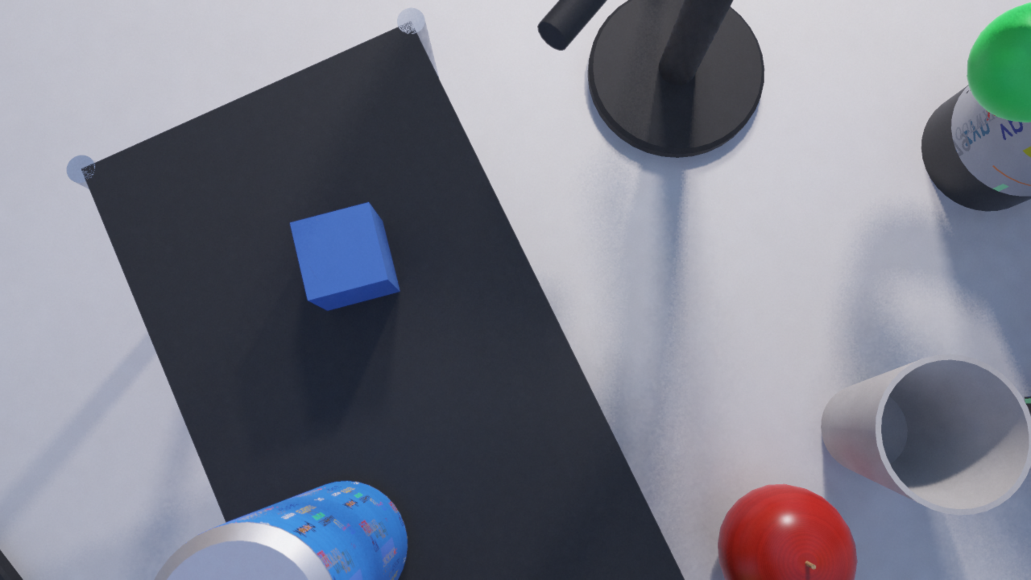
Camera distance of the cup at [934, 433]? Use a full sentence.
Looking through the camera, the cup at [934, 433] is about 50.0 cm away.
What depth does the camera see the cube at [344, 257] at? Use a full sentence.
The z-distance from the camera to the cube at [344, 257] is 32.3 cm.
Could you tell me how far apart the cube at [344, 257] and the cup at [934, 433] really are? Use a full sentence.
Going straight from the cube at [344, 257] to the cup at [934, 433] covers 39.3 cm.
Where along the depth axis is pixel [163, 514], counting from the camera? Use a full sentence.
In camera coordinates, pixel [163, 514] has a depth of 52.7 cm.
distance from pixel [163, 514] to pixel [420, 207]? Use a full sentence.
The real-world distance between pixel [163, 514] and pixel [420, 207] is approximately 31.5 cm.
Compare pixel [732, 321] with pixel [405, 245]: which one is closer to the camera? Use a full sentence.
Looking at pixel [732, 321] and pixel [405, 245], the camera sits closer to pixel [405, 245].
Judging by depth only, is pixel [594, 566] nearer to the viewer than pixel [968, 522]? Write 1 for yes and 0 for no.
1
